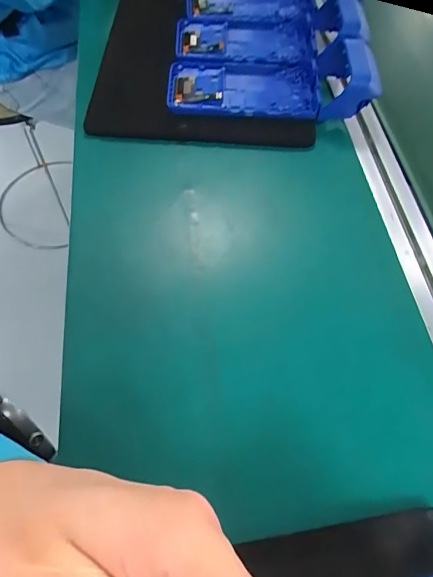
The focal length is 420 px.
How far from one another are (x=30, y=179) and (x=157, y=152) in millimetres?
1131

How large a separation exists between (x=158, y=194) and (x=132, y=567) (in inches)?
14.03

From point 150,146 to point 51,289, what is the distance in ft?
4.327

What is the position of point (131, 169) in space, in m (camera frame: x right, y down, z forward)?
(-0.088, -0.123, 0.441)

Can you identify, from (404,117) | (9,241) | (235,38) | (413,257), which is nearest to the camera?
(413,257)

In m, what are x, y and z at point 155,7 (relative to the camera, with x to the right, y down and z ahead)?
(-0.092, -0.426, 0.643)

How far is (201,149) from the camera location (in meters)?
0.455

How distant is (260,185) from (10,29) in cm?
72.9

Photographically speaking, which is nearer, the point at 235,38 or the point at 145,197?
the point at 145,197

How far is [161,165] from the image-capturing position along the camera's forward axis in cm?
44.2

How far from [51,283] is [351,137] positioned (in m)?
1.391

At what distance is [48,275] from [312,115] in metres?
1.324

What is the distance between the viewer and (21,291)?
5.489ft

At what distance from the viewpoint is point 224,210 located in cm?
43.5

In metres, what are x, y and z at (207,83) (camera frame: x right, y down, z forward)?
(-0.010, -0.235, 0.487)

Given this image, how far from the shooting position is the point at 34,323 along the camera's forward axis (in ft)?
5.776

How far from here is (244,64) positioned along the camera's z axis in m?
0.502

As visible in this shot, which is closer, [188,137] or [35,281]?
[188,137]

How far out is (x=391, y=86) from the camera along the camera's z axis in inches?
30.94

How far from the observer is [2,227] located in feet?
4.735

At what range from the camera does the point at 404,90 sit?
2.685 feet

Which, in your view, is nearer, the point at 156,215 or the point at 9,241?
the point at 156,215

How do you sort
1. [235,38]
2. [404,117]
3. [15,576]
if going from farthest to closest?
[404,117] → [235,38] → [15,576]
